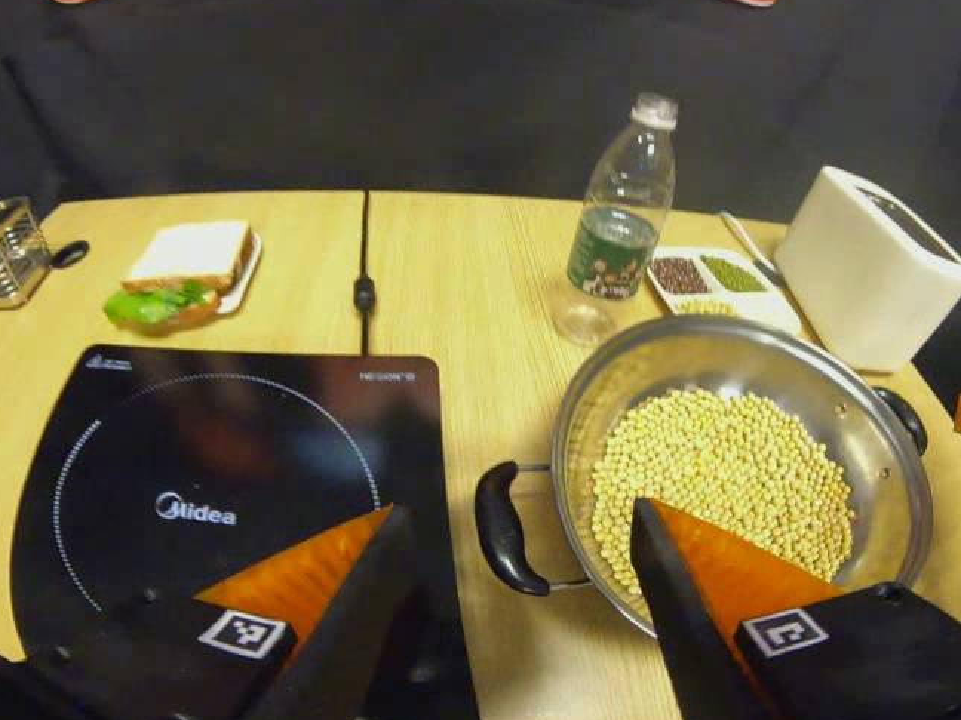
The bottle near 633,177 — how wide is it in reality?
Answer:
around 0.06 m
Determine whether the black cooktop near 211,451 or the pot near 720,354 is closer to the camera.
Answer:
the black cooktop
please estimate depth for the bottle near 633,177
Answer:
around 0.31 m
